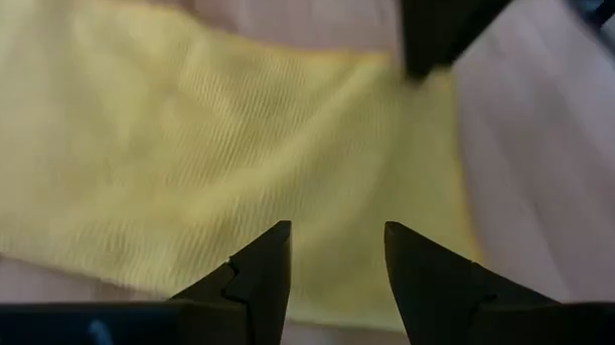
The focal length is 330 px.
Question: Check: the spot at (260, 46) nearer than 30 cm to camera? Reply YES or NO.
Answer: YES

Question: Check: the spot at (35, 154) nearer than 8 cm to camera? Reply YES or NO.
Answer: NO

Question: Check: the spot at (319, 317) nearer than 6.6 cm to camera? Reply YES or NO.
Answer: NO

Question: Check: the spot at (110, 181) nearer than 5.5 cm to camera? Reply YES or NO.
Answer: NO

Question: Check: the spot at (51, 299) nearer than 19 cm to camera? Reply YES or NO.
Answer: YES

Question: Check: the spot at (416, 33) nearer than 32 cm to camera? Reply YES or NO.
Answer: YES

